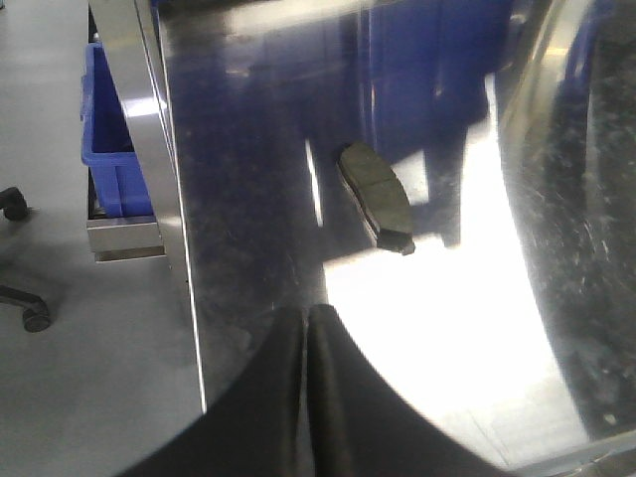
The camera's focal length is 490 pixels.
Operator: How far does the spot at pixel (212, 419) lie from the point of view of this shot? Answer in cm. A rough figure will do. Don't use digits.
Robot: seven centimetres
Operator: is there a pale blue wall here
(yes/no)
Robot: no
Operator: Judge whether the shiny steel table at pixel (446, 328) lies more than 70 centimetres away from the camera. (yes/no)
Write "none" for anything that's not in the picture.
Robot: no
